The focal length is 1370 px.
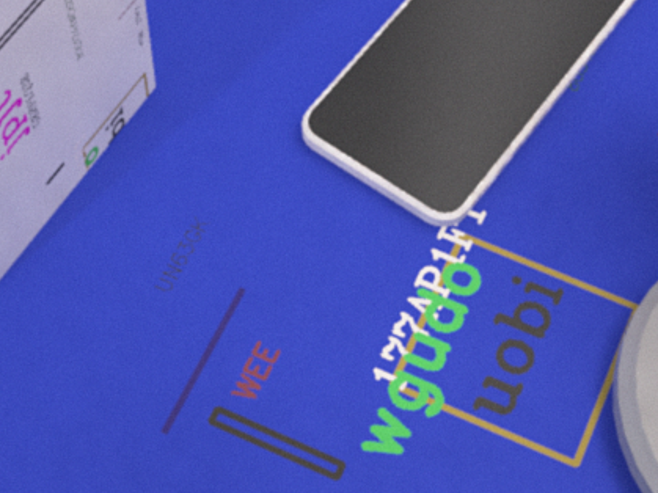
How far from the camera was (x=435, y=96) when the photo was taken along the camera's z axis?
1.719ft

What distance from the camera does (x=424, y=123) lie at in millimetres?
518

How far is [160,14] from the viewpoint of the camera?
54.7 centimetres

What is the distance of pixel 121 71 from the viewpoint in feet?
1.624

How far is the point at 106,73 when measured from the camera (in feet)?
1.588

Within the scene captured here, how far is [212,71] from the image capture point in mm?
535

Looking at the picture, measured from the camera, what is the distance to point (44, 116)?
0.458m

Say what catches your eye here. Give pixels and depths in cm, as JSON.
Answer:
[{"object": "phone", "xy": [471, 63], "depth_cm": 53.2}]
